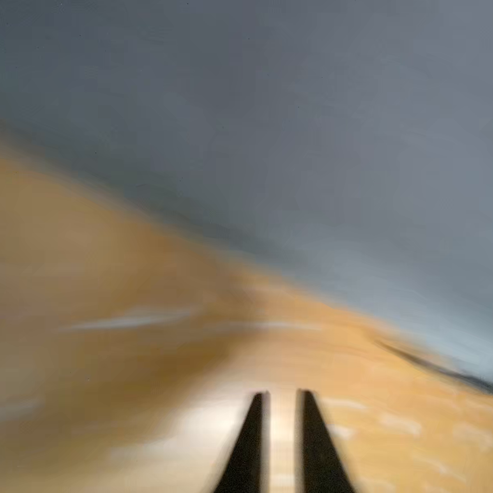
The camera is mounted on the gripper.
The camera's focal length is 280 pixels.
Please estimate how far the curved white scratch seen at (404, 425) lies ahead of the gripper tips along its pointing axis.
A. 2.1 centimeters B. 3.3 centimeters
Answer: B
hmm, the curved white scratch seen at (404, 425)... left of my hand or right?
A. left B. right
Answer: B
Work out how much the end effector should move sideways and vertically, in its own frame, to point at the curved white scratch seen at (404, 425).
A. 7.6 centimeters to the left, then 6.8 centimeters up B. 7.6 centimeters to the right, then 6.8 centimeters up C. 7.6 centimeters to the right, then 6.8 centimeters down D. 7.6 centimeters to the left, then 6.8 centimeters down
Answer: C
